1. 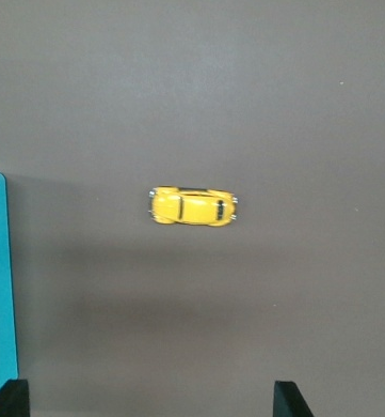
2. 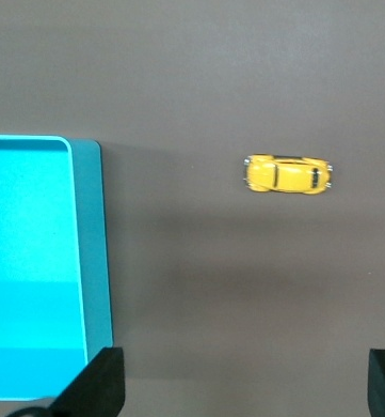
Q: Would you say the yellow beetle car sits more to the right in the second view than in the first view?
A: yes
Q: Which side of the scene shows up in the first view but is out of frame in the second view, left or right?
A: right
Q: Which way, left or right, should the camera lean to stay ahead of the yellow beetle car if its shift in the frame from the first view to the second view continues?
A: right
